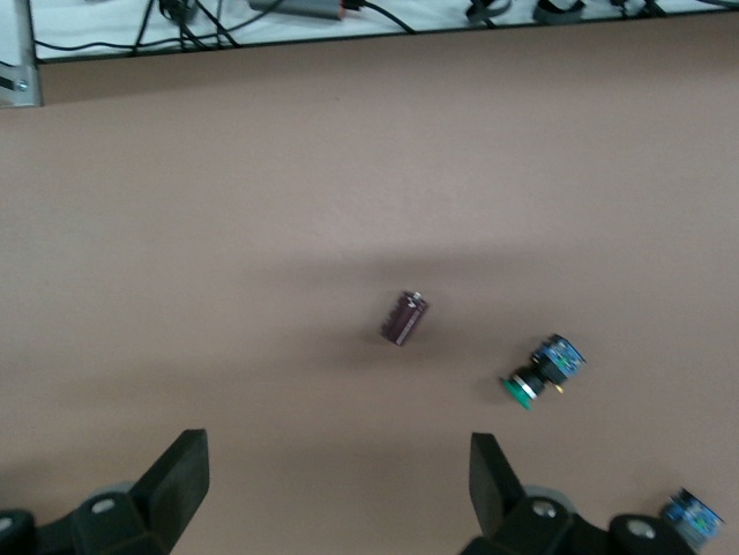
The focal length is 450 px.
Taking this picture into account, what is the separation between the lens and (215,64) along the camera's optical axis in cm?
46.6

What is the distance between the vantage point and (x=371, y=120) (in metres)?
0.460

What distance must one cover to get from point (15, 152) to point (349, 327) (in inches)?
16.48

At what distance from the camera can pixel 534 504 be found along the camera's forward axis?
0.106 metres

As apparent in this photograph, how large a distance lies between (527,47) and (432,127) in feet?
0.395

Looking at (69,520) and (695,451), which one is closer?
(69,520)

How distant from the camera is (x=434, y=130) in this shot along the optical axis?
45.6 cm

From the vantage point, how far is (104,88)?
477mm

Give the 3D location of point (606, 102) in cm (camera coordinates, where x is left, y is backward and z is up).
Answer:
(-23.3, -44.1, 17.6)

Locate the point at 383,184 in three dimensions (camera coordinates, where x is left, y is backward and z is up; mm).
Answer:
(-12, -465, 99)

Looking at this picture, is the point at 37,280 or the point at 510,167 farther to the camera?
the point at 37,280

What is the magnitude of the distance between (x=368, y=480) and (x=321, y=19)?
0.495 m

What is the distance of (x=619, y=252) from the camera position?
1.491 ft

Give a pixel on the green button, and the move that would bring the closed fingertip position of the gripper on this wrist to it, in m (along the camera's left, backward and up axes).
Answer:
[540, 370], offset (-0.181, -0.287, -0.033)

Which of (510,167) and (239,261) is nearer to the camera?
(510,167)

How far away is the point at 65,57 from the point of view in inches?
18.75

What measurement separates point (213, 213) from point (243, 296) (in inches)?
3.76

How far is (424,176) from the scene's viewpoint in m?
0.461
